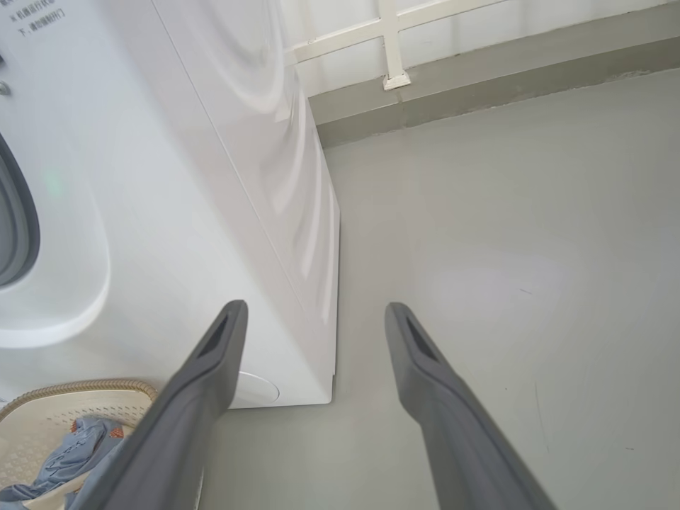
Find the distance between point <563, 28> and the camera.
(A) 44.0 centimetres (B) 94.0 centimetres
(B)

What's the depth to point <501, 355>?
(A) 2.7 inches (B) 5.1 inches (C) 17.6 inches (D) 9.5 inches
(C)

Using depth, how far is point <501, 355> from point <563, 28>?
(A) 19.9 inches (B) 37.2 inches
(B)

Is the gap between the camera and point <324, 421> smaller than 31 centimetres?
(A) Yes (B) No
(B)

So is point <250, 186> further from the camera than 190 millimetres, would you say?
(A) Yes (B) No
(A)

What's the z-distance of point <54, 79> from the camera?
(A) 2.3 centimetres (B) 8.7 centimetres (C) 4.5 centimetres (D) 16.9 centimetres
(D)

